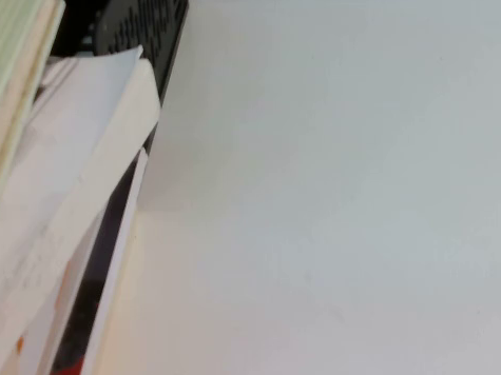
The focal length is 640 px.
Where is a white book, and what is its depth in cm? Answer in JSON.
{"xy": [89, 131], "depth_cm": 20.2}
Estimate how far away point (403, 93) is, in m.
0.444
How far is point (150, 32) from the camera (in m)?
0.413
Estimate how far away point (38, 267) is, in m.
0.169
